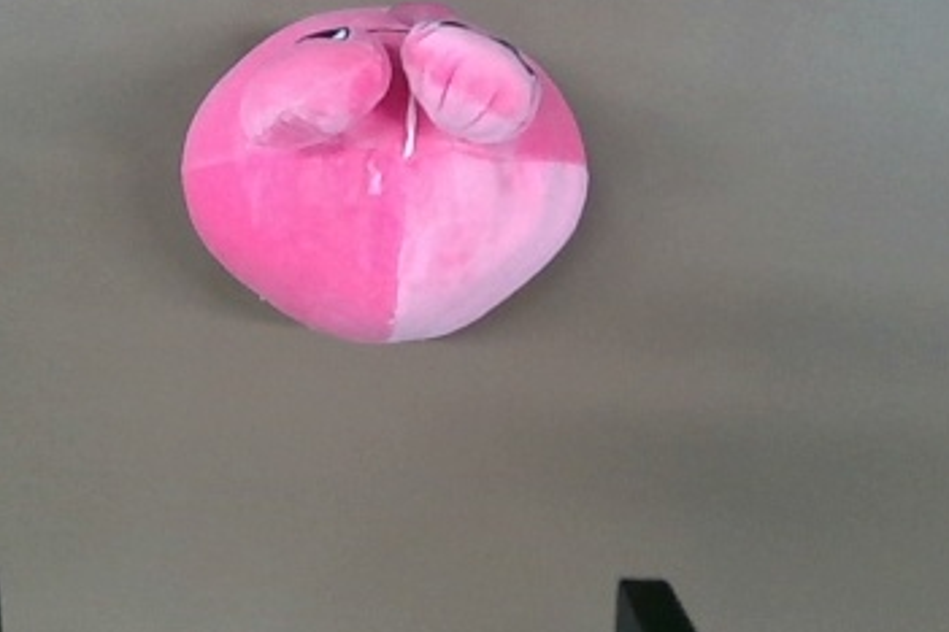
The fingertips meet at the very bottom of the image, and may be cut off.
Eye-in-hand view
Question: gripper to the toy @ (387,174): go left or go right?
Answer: right

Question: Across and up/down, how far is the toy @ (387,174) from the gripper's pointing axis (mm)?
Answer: right 13 / up 49

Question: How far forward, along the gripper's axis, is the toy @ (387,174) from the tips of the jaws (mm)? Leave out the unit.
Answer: 264

